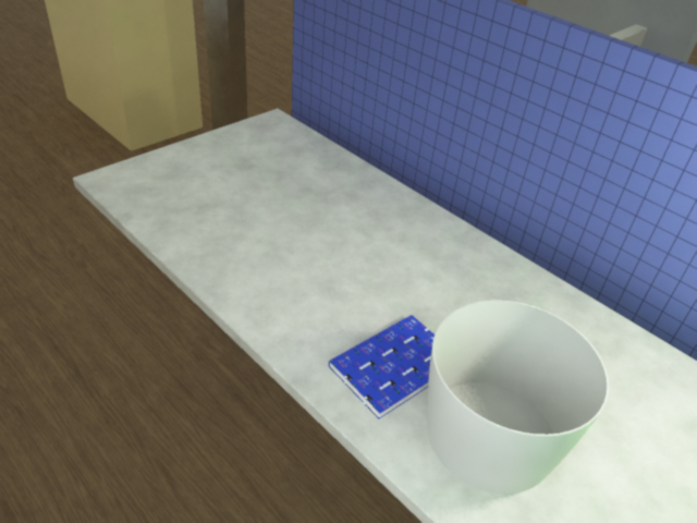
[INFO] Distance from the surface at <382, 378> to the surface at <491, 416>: 190 mm
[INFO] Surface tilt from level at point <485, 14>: 90 degrees
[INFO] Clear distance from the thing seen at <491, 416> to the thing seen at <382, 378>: 23 mm
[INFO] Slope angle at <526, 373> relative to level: 82 degrees
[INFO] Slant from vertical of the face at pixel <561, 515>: 90 degrees
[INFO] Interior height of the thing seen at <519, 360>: 176 mm
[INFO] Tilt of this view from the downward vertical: 50 degrees
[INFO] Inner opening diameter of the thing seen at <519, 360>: 245 mm
